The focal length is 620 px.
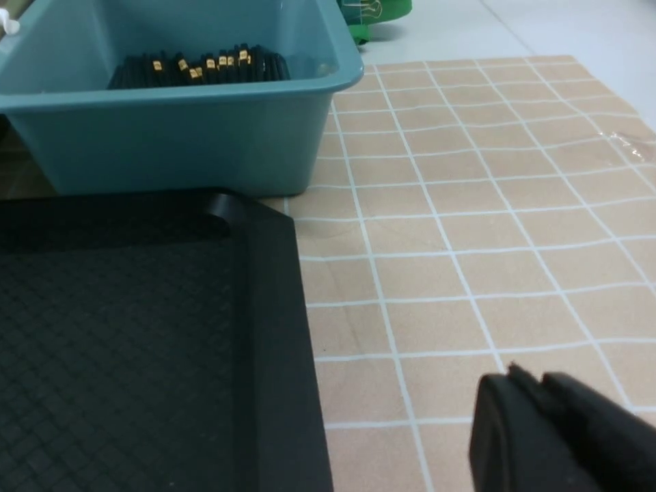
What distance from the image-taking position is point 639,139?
490 mm

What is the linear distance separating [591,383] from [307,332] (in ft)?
0.45

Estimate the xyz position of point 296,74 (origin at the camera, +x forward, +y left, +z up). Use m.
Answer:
(0.544, 0.027, 0.150)

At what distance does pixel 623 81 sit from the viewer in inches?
22.99

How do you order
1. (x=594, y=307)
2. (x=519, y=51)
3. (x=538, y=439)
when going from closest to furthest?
(x=538, y=439), (x=594, y=307), (x=519, y=51)

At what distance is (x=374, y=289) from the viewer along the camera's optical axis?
1.138ft

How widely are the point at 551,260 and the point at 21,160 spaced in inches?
14.75

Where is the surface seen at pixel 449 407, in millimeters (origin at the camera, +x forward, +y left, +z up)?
(281, -54, -73)

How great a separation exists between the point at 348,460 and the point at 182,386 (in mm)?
83

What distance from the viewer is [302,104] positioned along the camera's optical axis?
0.36 meters

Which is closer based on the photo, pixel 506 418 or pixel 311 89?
pixel 506 418

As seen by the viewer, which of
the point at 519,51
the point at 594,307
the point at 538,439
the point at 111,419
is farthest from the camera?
the point at 519,51

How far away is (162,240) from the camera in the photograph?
37.5 cm

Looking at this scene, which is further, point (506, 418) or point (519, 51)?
point (519, 51)

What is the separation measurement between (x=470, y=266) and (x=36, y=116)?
26.0 centimetres

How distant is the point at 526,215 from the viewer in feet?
1.34

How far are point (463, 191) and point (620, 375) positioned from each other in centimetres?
16.8

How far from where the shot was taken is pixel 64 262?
35.5 centimetres

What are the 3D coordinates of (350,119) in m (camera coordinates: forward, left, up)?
(0.519, -0.019, 0.105)

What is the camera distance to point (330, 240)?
0.38 meters

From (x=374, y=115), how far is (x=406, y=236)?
17.1cm

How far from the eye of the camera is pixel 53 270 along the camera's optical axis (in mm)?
350

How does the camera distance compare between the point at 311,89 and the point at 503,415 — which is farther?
the point at 311,89
